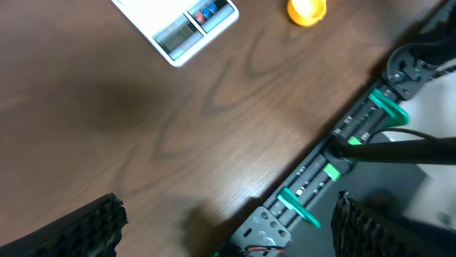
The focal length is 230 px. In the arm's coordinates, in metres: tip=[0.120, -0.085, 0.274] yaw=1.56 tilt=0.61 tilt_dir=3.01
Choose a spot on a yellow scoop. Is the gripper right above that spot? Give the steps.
Yellow scoop: at (308, 13)
Spot straight below the gripper: (213, 175)
Gap right in the image ≈ 0.161 m
Gap up in the image ≈ 0.285 m
Image right, in the arm's axes = (cos(yaw), sin(yaw)) = (cos(1.56), sin(1.56)) = (0.011, 1.000)
Image up, in the arm's axes = (-sin(yaw), cos(yaw)) = (-1.000, 0.011)
Move = gap right · image right + gap up · image up = 0.161 · (0.011, 1.000) + 0.285 · (-1.000, 0.011) = (-0.283, 0.164) m
New position = tip + move = (0.120, -0.085) + (-0.283, 0.164) = (-0.163, 0.079) m
Distance to move = √((-0.283)² + 0.164²) = 0.327 m
Lined up (within 0.02 m)? 0.327 ≥ 0.02, so no
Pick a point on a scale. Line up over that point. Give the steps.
Scale: at (179, 24)
Spot straight below the gripper: (213, 175)
Gap right in the image ≈ -0.062 m
Gap up in the image ≈ 0.245 m
Image right, in the arm's axes = (cos(yaw), sin(yaw)) = (cos(1.56), sin(1.56)) = (0.011, 1.000)
Image up, in the arm's axes = (-sin(yaw), cos(yaw)) = (-1.000, 0.011)
Move = gap right · image right + gap up · image up = -0.062 · (0.011, 1.000) + 0.245 · (-1.000, 0.011) = (-0.246, -0.059) m
New position = tip + move = (0.120, -0.085) + (-0.246, -0.059) = (-0.126, -0.144) m
Distance to move = √((-0.246)² + (-0.059)²) = 0.253 m
Lined up before the move (within 0.02 m)? 0.253 ≥ 0.02, so no
